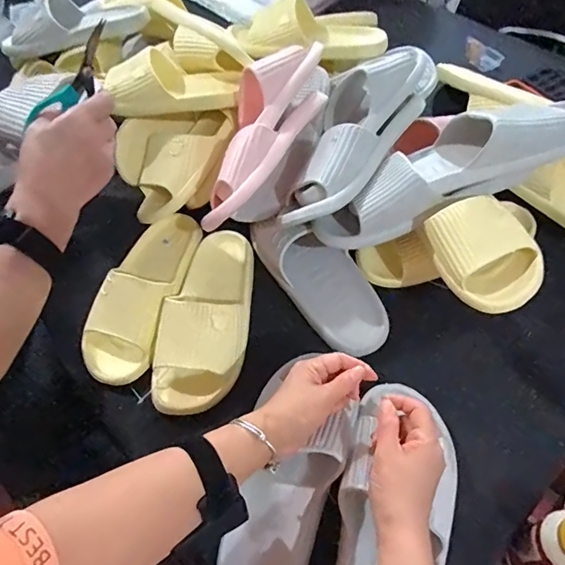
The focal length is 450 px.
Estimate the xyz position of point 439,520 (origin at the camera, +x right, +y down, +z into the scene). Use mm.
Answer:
(144, 217, 410)

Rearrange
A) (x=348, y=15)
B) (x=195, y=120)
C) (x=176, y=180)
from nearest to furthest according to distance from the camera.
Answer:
(x=176, y=180) < (x=195, y=120) < (x=348, y=15)

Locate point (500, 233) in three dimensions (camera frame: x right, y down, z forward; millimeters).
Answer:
(233, -53, 477)

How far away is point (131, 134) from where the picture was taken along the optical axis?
0.654 m

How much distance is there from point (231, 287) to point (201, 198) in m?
0.154

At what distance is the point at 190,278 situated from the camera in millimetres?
596

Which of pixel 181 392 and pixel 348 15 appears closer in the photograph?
pixel 181 392

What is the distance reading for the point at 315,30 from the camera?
0.746 metres

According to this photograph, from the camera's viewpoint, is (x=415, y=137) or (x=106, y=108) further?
(x=415, y=137)

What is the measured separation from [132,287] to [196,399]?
6.26 inches

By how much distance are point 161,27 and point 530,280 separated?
0.729m

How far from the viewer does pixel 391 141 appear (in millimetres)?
569

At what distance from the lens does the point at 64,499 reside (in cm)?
29.1

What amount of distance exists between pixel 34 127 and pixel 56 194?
0.069m

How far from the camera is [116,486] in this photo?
309mm

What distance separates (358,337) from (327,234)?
0.129 metres

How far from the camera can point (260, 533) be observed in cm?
43.9

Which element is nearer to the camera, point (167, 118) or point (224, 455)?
point (224, 455)

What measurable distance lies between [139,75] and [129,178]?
0.147 meters

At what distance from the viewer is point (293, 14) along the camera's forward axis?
2.329ft

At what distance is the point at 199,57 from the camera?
0.655 m

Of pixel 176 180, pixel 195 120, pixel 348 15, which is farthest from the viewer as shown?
pixel 348 15

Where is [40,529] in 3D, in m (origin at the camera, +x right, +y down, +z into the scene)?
(-0.143, 0.146, 0.265)
